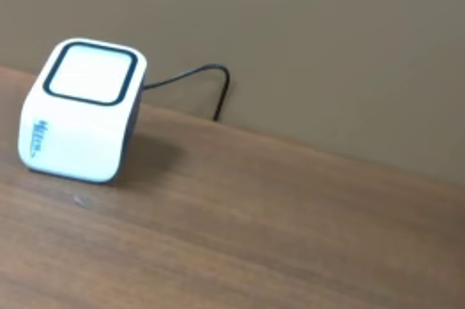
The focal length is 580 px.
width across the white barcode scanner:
9.2 cm
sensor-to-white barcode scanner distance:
48.7 cm
